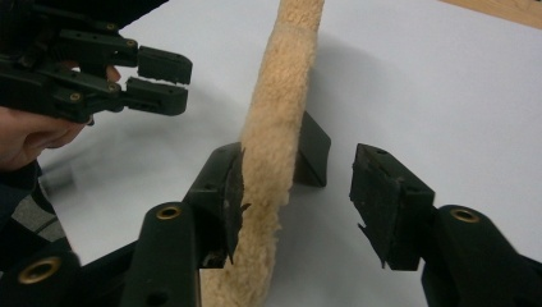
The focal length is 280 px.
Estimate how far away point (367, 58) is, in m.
0.33
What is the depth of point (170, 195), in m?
0.27
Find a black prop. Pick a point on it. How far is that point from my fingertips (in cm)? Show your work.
Where the fingertips would meet: at (292, 169), depth: about 11.2 cm
Black prop: at (313, 150), depth: about 24.0 cm
Ahead = object depth - fingertip depth = 24.0 - 11.2 = 12.8 cm
Right of the fingertips: about 2.8 cm
Down from the fingertips: about -0.9 cm
Straight-line distance = sqrt(ahead^2 + right^2 + down^2) = sqrt(12.8^2 + 2.8^2 + (-0.9)^2) = 13.1 cm
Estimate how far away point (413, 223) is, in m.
0.07
